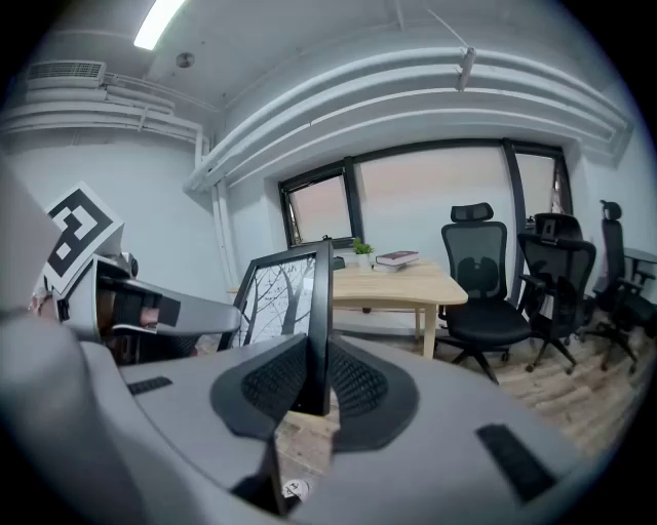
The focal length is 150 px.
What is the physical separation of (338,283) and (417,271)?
0.45m

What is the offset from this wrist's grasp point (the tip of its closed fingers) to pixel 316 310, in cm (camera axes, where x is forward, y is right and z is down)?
(1.5, 0.1, -1.4)

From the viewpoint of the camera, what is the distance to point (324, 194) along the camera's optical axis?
173.8cm

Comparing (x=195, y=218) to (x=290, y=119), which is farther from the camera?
(x=195, y=218)

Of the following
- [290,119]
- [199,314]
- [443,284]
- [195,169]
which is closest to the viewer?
[199,314]

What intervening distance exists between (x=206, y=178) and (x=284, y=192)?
3.381ft

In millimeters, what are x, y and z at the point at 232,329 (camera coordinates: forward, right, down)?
(121, -81, 60)

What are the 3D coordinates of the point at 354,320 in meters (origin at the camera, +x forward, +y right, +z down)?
(1.574, 0.331, 0.621)

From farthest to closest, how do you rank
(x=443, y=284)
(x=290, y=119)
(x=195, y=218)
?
(x=195, y=218) → (x=290, y=119) → (x=443, y=284)

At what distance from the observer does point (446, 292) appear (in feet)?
1.61

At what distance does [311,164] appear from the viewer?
148.8cm

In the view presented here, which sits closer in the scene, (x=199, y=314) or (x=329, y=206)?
(x=199, y=314)

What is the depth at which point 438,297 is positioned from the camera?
0.47 m

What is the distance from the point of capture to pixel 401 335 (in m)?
1.28

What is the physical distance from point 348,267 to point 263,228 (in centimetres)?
113.9

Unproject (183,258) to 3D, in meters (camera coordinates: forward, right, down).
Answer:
(1.565, -1.768, -0.042)

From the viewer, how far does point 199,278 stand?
1.74 meters

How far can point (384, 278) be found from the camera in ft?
2.58

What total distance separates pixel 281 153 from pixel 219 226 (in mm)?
1218

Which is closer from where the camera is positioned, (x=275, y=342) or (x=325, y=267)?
(x=275, y=342)

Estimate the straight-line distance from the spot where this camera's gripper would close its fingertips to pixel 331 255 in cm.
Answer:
7.1

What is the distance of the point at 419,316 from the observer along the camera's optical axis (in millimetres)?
1156

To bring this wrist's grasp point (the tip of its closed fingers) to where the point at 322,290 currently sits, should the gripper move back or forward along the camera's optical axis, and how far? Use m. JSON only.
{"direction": "forward", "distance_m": 0.022}

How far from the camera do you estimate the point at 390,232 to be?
148.9cm

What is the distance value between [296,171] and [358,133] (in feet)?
2.63

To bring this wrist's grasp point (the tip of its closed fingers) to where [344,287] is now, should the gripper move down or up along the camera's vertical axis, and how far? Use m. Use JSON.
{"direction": "down", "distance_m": 0.072}
